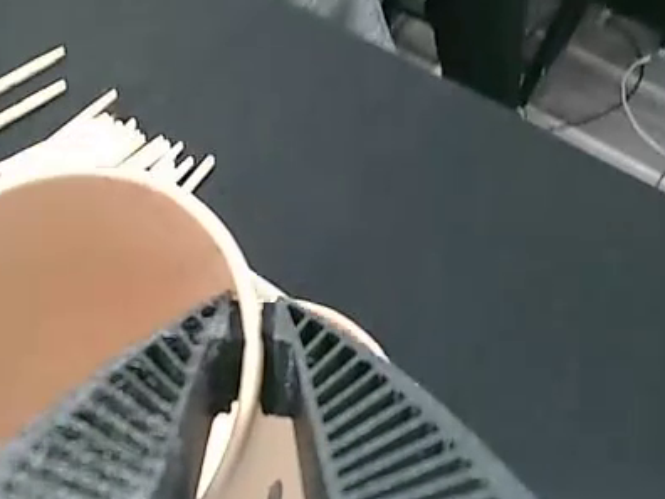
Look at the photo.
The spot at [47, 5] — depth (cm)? 52.6 centimeters
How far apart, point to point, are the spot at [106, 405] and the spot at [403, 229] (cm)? 36.8 centimeters
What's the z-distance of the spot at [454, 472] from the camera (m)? 0.096 meters
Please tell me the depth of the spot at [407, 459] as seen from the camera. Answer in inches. 3.9 inches
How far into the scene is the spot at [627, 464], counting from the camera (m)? 0.404 meters
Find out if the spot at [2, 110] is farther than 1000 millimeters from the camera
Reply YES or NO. NO
